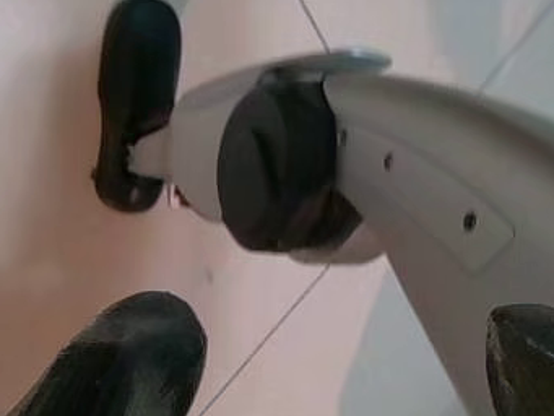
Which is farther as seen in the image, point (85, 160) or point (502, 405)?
point (85, 160)

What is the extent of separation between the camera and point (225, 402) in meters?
0.760

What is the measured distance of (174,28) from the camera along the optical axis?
59.4 cm

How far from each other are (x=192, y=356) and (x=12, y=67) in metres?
0.534

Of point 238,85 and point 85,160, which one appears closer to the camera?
point 238,85

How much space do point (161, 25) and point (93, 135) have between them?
118mm

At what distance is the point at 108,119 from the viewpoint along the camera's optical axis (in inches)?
23.30

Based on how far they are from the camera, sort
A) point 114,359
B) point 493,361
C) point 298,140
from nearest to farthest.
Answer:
1. point 114,359
2. point 493,361
3. point 298,140

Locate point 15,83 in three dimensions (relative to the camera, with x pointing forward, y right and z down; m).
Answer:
(0.573, -0.223, -0.105)

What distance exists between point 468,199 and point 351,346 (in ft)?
2.195

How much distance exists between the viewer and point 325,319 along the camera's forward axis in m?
0.806

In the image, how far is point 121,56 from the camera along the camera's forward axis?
575mm

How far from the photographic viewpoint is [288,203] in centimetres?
28.6

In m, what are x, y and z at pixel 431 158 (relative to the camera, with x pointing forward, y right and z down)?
(0.224, 0.052, -0.016)

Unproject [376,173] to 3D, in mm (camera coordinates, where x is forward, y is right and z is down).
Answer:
(258, 39, -13)

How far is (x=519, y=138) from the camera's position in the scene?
0.202m

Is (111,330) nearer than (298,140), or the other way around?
(111,330)

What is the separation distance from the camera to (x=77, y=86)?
0.603m

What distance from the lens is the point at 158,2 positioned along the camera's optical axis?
1.924 ft

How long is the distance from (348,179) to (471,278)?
95 mm

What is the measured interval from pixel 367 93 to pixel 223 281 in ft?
1.596

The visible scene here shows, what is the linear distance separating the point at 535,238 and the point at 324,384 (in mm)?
696

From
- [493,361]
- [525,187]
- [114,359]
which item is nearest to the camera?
[114,359]
